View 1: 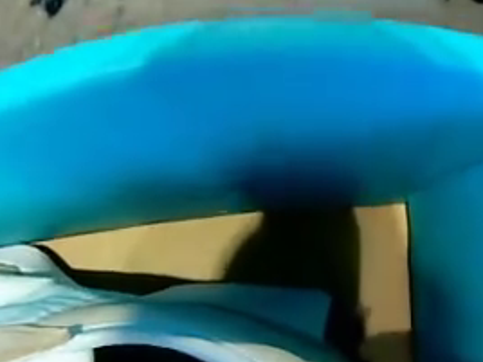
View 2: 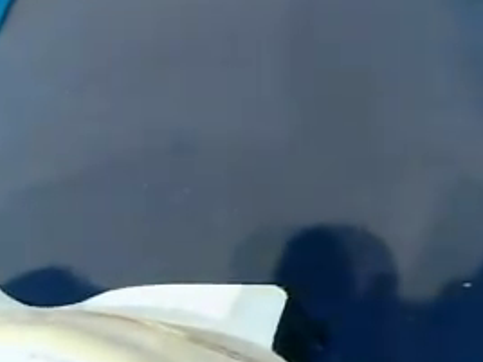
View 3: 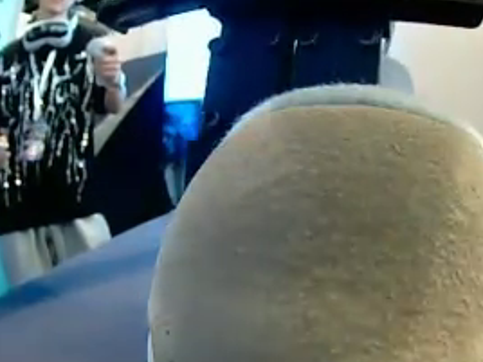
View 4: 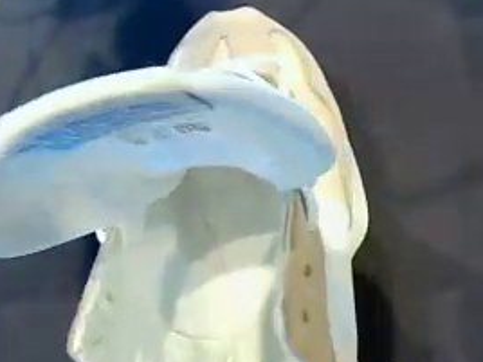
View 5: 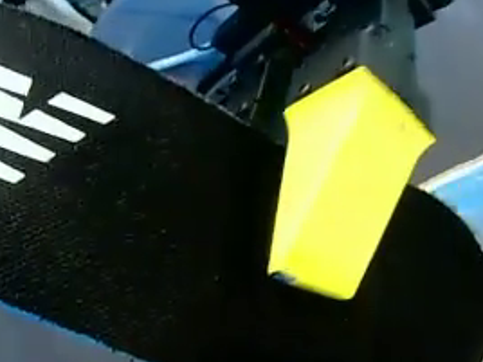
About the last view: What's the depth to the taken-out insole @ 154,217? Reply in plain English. It's 6.4 cm away.
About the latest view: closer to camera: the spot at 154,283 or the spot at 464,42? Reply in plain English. The spot at 154,283 is nearer the lens.
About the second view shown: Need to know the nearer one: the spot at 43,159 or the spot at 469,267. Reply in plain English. I'd say the spot at 469,267.
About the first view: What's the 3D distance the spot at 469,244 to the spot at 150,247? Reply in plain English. My estimate is 14.2 cm.
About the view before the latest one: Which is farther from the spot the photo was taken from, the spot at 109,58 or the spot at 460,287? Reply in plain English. The more distant is the spot at 109,58.
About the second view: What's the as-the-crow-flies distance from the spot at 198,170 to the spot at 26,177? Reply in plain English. Approximately 13.6 cm.
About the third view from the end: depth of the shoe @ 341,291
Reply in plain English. Somewhere near 4.9 cm.
